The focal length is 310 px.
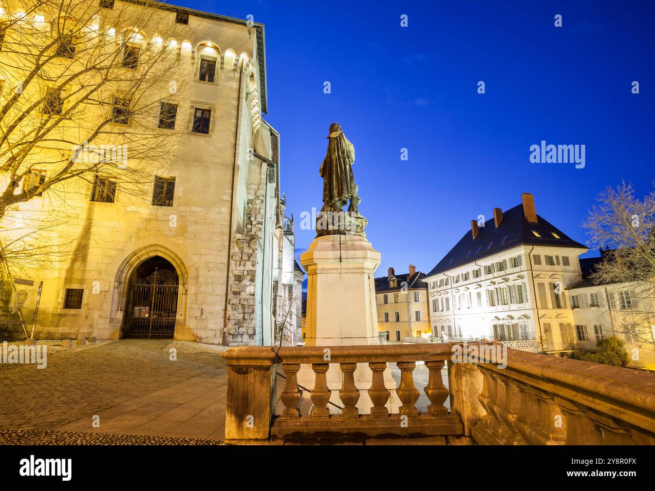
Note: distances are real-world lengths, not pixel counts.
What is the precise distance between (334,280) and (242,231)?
46.0 ft

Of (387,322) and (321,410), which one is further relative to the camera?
(387,322)

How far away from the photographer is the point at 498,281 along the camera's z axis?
108 ft

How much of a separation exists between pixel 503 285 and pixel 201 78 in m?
32.8

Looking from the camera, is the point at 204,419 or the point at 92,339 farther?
the point at 92,339

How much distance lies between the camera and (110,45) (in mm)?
17031

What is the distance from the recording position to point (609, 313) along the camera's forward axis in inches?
1034

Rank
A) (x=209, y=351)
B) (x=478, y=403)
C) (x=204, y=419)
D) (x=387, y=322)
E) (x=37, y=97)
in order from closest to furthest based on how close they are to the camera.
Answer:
1. (x=478, y=403)
2. (x=204, y=419)
3. (x=209, y=351)
4. (x=37, y=97)
5. (x=387, y=322)

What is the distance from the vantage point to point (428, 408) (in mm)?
3057

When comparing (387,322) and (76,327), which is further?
(387,322)

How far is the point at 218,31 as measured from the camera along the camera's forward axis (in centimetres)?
1845

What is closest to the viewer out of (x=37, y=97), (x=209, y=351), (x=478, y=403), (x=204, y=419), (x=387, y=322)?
(x=478, y=403)

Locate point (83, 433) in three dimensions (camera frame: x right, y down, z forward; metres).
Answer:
(-2.93, 2.26, 3.68)

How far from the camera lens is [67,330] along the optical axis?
13647mm

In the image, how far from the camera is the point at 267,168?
72.4ft

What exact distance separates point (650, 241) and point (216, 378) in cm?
2350

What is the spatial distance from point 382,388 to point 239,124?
17.6 m

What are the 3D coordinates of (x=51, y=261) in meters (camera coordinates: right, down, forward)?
(-12.00, 0.68, 13.30)

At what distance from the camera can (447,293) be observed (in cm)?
4131

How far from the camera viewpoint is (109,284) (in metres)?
14.3

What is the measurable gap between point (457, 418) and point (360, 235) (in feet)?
12.0

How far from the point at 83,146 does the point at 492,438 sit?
11.2m

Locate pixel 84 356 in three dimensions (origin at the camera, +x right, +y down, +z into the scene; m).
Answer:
(-7.72, 3.53, 9.72)
